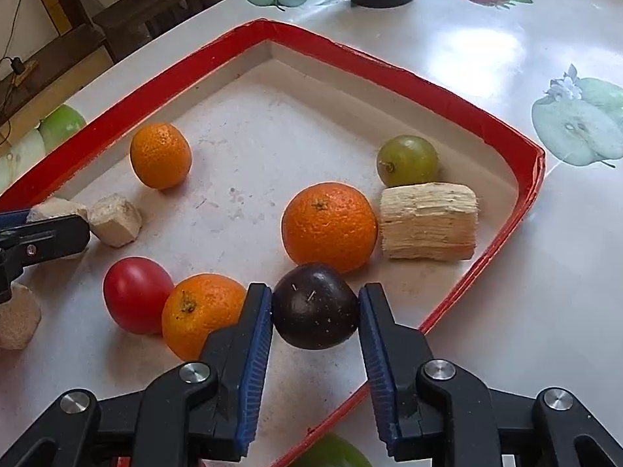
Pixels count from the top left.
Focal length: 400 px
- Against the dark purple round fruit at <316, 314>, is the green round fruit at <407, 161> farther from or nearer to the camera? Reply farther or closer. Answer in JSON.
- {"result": "farther"}
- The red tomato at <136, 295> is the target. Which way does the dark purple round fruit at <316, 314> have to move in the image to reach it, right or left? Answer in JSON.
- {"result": "left"}
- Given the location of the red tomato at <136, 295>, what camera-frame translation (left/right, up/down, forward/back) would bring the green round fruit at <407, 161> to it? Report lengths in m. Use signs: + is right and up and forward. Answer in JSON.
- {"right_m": -0.106, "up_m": -0.052, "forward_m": -0.025}
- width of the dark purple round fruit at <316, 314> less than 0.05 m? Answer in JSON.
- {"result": true}
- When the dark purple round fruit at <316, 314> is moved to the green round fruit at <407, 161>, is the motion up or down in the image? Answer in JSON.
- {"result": "up"}
